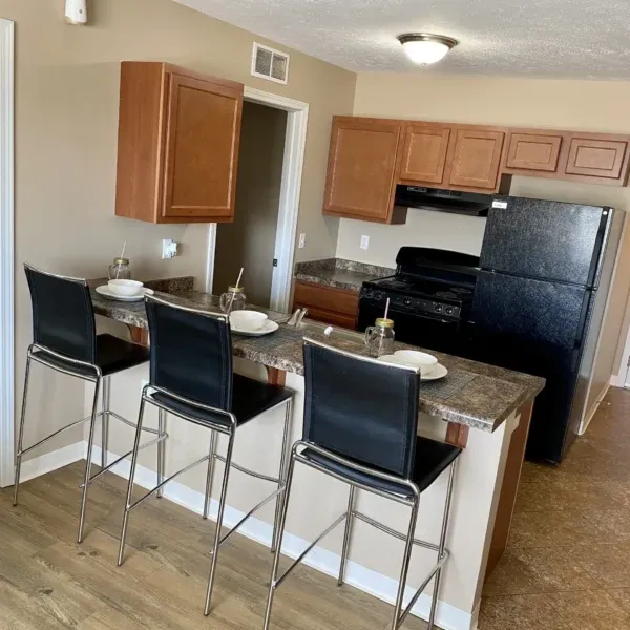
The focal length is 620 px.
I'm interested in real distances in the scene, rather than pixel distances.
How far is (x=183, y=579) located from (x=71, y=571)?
43 centimetres

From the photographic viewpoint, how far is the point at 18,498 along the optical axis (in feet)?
9.27

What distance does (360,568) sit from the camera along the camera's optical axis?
8.04 ft

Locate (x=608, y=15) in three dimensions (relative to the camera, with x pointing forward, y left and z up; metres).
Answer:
(2.55, -1.21, 1.24)

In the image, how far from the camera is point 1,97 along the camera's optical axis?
251cm

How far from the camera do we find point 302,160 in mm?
4289

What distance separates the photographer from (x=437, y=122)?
4.20 m

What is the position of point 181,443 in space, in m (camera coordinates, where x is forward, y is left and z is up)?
(2.84, 0.62, -0.59)

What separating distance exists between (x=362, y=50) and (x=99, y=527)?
9.90ft

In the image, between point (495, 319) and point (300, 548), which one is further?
point (495, 319)

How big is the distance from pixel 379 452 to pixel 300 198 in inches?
111

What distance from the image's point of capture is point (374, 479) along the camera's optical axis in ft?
6.19

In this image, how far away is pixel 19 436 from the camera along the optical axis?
9.26 ft

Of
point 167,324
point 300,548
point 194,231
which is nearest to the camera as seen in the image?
point 167,324

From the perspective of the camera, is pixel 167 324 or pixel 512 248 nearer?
pixel 167 324

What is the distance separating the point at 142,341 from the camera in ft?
9.68

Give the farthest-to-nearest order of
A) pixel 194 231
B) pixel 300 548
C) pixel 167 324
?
pixel 194 231 → pixel 300 548 → pixel 167 324

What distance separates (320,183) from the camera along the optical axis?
4.56 metres

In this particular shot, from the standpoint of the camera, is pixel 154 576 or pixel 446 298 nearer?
pixel 154 576

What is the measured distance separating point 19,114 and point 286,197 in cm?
201

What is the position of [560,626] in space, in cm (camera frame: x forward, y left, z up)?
(238, -95, -120)

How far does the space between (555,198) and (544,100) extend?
0.64 meters

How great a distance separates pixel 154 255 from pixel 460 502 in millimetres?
2088
